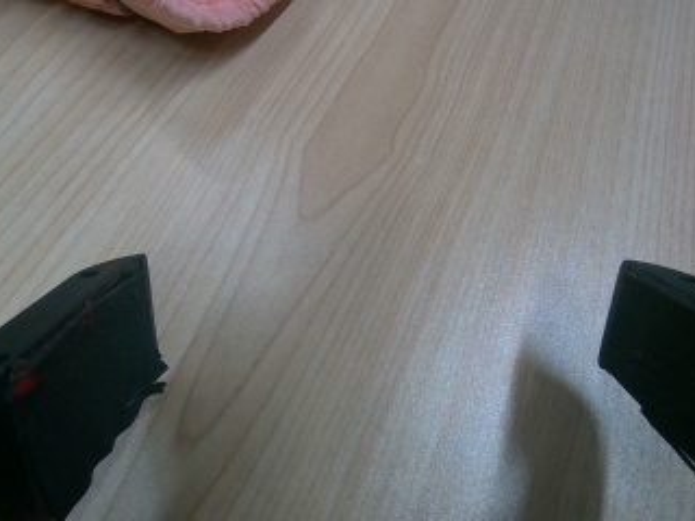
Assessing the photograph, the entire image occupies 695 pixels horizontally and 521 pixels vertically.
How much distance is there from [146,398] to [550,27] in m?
0.172

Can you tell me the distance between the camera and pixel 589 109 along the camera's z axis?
5.77 inches

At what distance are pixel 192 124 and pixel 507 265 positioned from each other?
9.6 centimetres

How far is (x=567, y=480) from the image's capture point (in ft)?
0.309

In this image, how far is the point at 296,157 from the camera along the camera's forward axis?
0.132 metres

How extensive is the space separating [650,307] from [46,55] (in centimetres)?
17.9

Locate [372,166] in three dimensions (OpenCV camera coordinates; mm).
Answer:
(7, -26, 132)

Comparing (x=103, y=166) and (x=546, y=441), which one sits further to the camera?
(x=103, y=166)

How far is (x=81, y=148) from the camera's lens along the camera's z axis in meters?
0.131

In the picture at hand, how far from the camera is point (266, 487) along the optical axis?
0.091 meters

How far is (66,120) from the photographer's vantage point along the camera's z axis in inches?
5.34

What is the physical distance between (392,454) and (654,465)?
0.053m

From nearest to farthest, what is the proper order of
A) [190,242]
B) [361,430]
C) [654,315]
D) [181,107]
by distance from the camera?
[654,315], [361,430], [190,242], [181,107]

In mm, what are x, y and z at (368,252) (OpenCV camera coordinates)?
(5, -2, 118)

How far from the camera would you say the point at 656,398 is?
0.254ft

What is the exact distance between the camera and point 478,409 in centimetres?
10.1

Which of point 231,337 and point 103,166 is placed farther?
point 103,166
